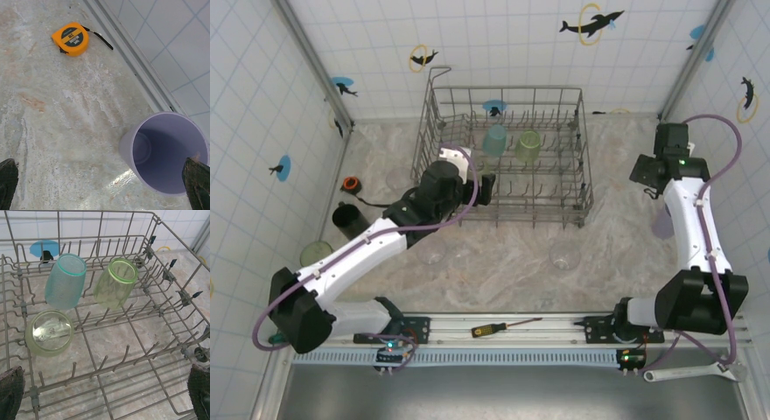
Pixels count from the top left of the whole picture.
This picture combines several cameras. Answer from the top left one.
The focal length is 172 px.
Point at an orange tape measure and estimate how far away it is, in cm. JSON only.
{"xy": [72, 39], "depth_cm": 31.5}
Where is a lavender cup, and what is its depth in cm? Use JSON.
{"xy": [164, 153], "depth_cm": 26.1}
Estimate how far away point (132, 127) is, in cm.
31.1
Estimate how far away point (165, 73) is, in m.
0.351
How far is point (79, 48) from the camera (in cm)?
31.4
